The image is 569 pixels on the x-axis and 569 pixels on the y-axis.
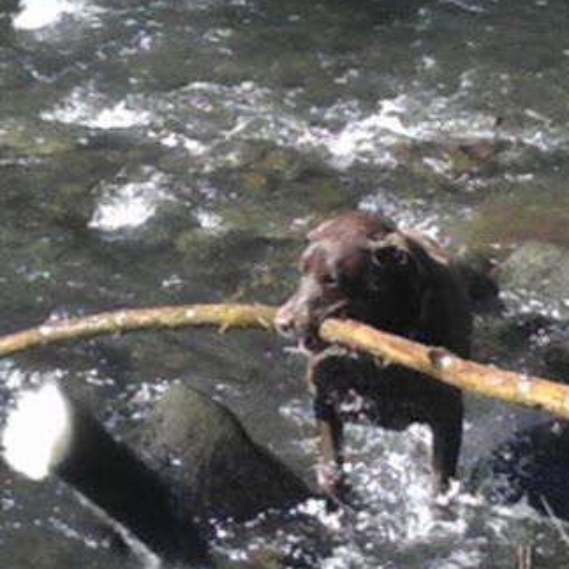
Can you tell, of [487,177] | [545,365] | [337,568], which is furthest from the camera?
[487,177]

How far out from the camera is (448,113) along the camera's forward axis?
1185 centimetres

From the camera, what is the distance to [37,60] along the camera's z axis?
12496mm

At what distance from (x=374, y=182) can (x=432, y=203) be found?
0.37m

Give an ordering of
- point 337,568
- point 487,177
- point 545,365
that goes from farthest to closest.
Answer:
point 487,177 → point 545,365 → point 337,568

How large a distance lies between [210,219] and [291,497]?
2.66m

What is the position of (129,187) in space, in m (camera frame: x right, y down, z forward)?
(-0.81, -0.51, 10.74)

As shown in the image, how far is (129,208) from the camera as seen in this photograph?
34.6 feet

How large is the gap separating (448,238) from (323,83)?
2171mm

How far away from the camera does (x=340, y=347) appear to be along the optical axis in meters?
8.05

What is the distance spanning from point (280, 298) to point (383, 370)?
1.67 meters

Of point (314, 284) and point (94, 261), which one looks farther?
point (94, 261)

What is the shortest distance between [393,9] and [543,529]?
596 cm

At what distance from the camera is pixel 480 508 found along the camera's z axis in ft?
27.2

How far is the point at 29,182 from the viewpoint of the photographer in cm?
1086

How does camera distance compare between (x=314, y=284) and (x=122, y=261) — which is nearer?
(x=314, y=284)

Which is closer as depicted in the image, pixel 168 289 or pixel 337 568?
pixel 337 568

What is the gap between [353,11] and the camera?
13.4m

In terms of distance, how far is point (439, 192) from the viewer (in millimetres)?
10920

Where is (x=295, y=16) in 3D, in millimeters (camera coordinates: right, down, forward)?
(65, -1711, 13298)

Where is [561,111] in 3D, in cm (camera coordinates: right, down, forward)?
(158, -98, 1196)

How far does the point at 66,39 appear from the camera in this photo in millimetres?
12802

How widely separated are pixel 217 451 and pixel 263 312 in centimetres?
62
